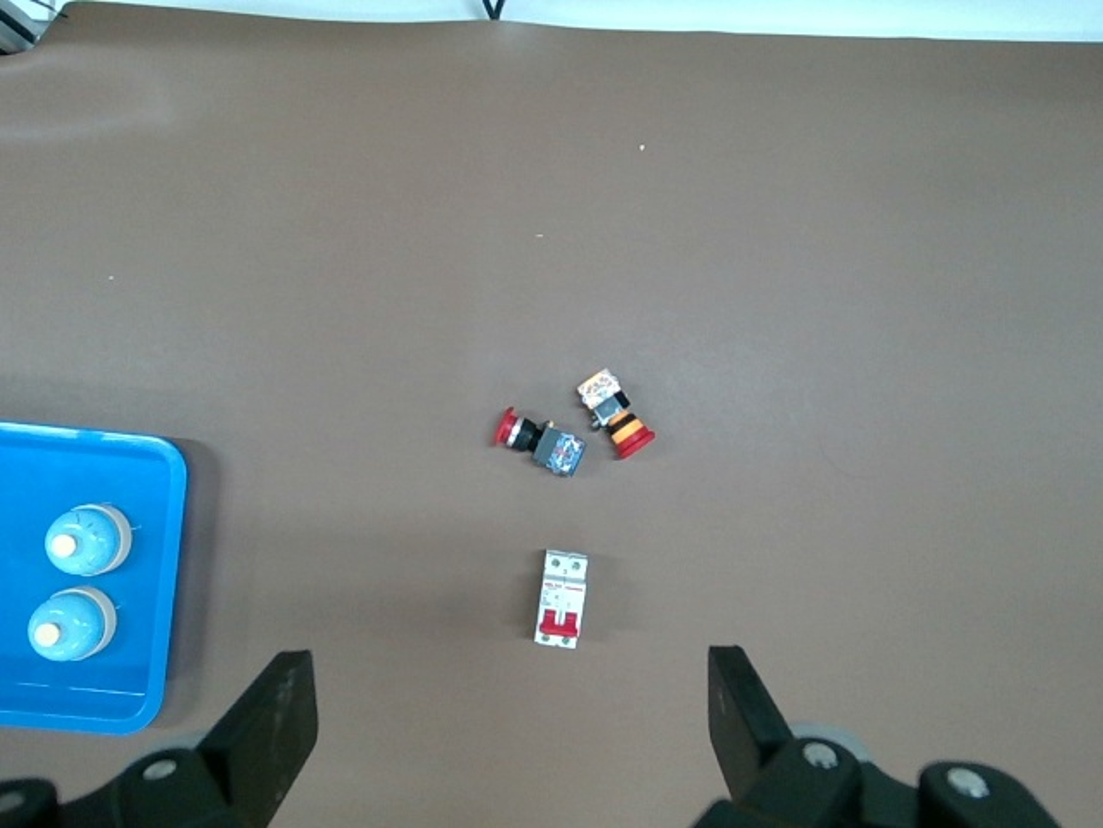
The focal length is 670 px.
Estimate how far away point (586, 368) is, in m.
0.617
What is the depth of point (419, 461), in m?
0.614
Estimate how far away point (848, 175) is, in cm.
62.3
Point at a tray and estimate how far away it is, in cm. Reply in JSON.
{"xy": [56, 470], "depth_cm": 61.0}
